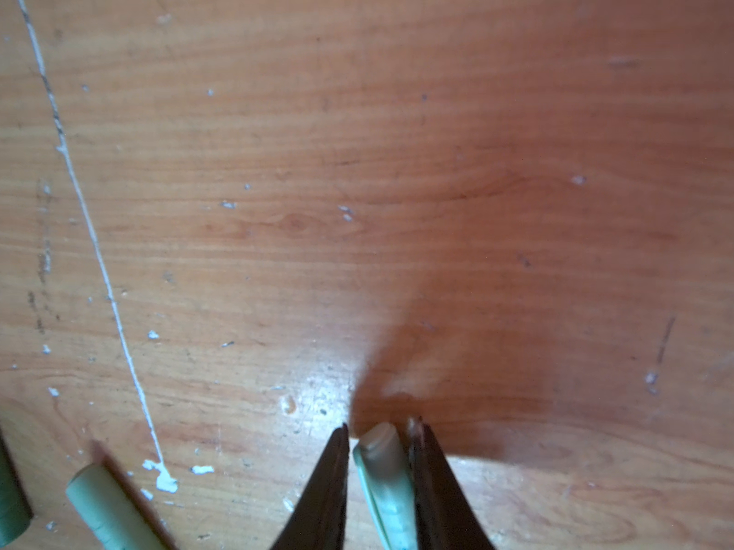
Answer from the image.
closer: the point at (x=87, y=112) or the point at (x=720, y=415) ... the point at (x=720, y=415)
range to the point at (x=724, y=514) ... 8.0 centimeters
camera-to-point at (x=506, y=205) distance ... 7.5 centimeters
